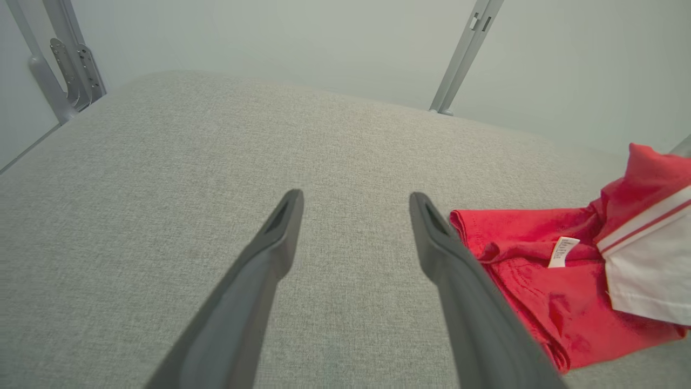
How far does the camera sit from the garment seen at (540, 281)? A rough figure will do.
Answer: Approx. 22 cm.
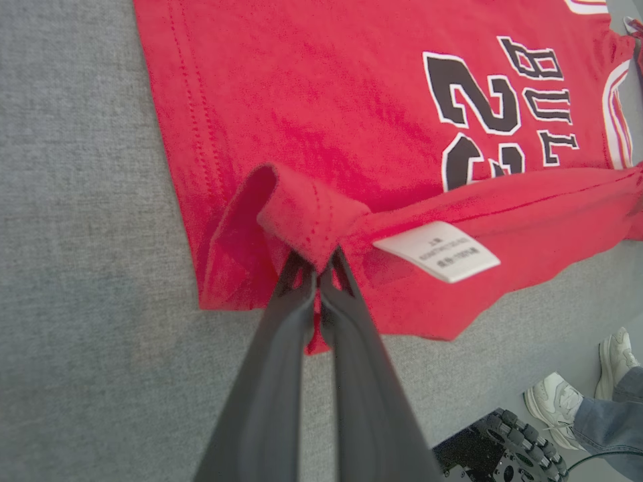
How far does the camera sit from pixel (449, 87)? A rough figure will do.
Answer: Approx. 18 cm.
